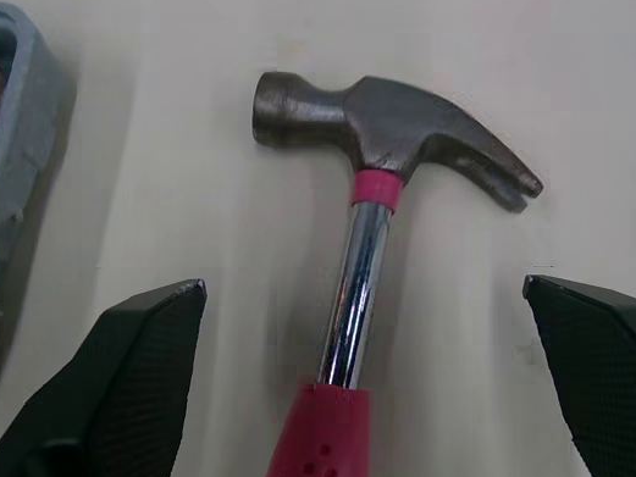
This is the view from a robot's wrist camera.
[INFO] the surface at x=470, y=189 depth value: 12.6 centimeters
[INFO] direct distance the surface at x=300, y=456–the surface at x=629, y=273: 9.1 centimeters
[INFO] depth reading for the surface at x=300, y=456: 9.6 centimeters
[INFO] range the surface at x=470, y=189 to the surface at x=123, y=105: 9.9 centimeters
